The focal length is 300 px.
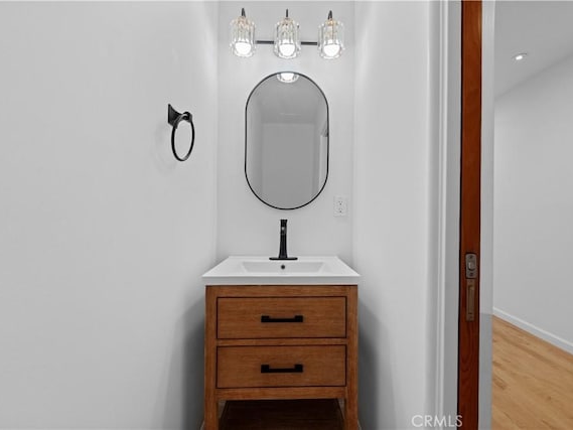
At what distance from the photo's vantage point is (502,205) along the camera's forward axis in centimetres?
321

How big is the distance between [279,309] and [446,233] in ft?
2.35

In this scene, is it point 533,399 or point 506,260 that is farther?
point 506,260

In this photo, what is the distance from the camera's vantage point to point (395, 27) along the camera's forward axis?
44.4 inches

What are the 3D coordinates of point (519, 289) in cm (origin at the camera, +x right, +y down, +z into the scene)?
(238, 76, 297)

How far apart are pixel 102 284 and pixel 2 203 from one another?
30 centimetres

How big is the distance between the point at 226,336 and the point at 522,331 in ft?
10.2

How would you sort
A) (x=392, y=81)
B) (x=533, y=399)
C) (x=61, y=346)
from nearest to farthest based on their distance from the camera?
(x=61, y=346) → (x=392, y=81) → (x=533, y=399)

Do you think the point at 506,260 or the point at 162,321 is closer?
the point at 162,321

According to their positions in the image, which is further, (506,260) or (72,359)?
(506,260)

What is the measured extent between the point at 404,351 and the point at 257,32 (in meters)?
1.89

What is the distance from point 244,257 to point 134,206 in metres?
0.98

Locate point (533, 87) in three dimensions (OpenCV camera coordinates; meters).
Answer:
(2.42, -1.25, 2.85)

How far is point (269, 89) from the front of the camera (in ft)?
5.96

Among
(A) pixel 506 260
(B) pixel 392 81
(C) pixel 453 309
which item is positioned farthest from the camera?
(A) pixel 506 260

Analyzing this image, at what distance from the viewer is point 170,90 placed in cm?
110

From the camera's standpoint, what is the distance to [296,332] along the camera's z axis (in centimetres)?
121

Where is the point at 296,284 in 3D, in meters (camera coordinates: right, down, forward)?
(0.04, 0.29, 1.22)

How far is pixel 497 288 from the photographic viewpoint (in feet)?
10.6

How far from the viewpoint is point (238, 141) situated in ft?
6.03

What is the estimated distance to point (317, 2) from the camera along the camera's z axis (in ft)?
6.02

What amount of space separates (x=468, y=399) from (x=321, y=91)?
165cm

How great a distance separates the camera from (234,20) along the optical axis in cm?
166
